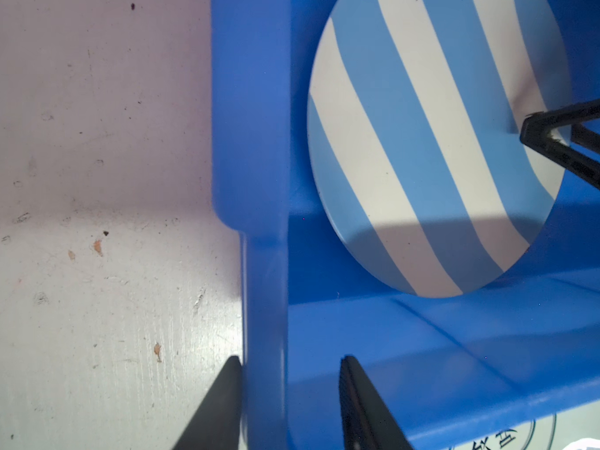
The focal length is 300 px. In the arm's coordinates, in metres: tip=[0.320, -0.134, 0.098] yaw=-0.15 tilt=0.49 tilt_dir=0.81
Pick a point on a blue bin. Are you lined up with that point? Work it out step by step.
Blue bin: at (591, 324)
Where the gripper would land: (289, 377)
Error right in the image: about 0.183 m
Error up in the image: about -0.017 m (as if seen from straight overhead; perspective puts the point's pixel above the landing spot)
Image right, in the arm's axes = (cos(yaw), sin(yaw)) = (cos(-0.15), sin(-0.15)) = (0.989, -0.149)
Image up, in the arm's axes = (-sin(yaw), cos(yaw)) = (0.149, 0.989)
Move = error right * image right + error up * image up = 0.183 * (0.989, -0.149) + (-0.017) * (0.149, 0.989) = (0.178, -0.044) m
Target = tip + move = (0.320, -0.134) + (0.178, -0.044) = (0.498, -0.178) m
Length of the move = sqrt(0.178^2 + (-0.044)^2) = 0.183 m
Lined up (within 0.02 m)? 0.183 >= 0.02, so no
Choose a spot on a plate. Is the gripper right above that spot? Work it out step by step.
Plate: at (441, 58)
Where the gripper would land: (289, 377)
Error right in the image: about 0.111 m
Error up in the image: about 0.126 m
Image right, in the arm's axes = (cos(yaw), sin(yaw)) = (cos(-0.15), sin(-0.15)) = (0.989, -0.149)
Image up, in the arm's axes = (-sin(yaw), cos(yaw)) = (0.149, 0.989)
Move = error right * image right + error up * image up = 0.111 * (0.989, -0.149) + 0.126 * (0.149, 0.989) = (0.129, 0.108) m
Target = tip + move = (0.320, -0.134) + (0.129, 0.108) = (0.449, -0.026) m
Length of the move = sqrt(0.129^2 + 0.108^2) = 0.168 m
Lined up (within 0.02 m)? 0.168 >= 0.02, so no
